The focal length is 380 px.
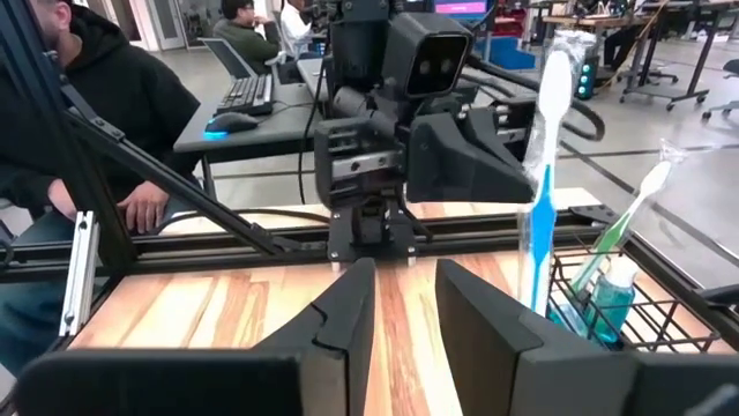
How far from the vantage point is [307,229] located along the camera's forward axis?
1.939ft

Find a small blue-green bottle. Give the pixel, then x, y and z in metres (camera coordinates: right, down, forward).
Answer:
[610,297], at (0.229, 0.085, 0.352)

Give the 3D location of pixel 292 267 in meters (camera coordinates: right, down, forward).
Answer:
(-0.112, 0.085, 0.537)

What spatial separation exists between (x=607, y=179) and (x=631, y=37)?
262.0cm

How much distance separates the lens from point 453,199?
242mm

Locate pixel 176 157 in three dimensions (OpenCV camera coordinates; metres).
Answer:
(-0.444, -0.116, 0.848)

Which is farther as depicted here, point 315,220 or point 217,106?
point 217,106

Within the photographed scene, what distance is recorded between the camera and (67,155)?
44.1 centimetres

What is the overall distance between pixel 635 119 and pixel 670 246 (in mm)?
2367

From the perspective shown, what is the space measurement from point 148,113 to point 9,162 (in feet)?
0.911

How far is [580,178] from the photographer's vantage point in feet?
8.932

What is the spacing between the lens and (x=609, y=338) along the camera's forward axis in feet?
1.191

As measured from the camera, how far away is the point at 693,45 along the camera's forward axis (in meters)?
4.274

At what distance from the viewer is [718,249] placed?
193.0 centimetres

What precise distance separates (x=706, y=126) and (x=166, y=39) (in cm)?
609.3

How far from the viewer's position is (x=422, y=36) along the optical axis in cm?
23.6

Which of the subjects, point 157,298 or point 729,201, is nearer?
point 157,298

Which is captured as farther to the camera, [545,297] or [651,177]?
[651,177]
